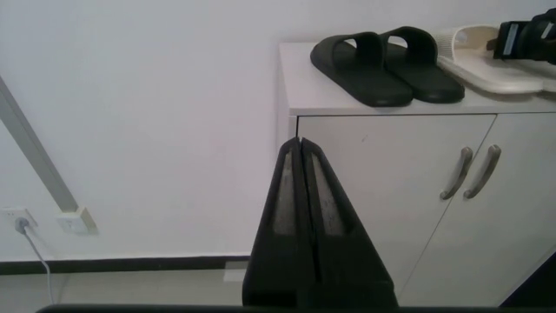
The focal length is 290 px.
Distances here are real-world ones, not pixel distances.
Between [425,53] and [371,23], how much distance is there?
0.474 feet

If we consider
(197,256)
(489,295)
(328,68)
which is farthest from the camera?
(197,256)

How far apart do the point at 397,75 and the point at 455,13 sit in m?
0.263

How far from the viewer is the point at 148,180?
59.4 centimetres

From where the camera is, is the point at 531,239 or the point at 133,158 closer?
the point at 531,239

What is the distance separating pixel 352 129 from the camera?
0.901 ft

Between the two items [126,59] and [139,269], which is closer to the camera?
[126,59]

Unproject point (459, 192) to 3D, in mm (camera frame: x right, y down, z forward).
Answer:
(226, 40, 344)

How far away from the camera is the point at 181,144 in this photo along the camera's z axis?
548 millimetres

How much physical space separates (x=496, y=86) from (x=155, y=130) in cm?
51.1

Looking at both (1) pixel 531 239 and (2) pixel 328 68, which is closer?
(2) pixel 328 68

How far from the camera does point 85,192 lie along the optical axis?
0.605 m

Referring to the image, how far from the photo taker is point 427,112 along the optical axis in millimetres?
272

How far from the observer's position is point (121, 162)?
0.564 m

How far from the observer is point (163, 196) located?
2.037 ft

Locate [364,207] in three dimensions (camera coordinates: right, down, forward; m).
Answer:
(0.109, 0.058, 0.345)

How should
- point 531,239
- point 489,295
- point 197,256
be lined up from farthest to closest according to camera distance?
point 197,256, point 489,295, point 531,239

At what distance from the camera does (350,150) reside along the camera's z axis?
0.291m

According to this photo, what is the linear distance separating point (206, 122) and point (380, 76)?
0.331 m

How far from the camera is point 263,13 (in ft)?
1.407

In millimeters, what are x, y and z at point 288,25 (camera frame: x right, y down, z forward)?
(21, -211, 441)

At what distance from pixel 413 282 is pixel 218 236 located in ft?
1.458

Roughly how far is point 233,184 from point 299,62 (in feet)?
1.077
